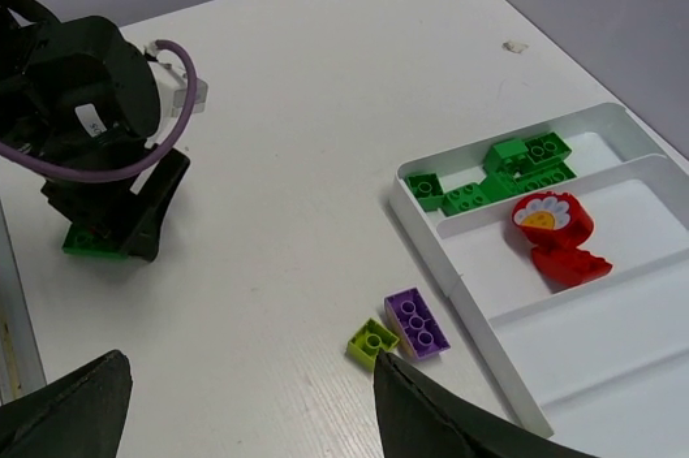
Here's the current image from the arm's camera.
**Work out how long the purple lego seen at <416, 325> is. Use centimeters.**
6.2 centimeters.

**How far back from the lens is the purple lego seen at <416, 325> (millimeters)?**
453 millimeters.

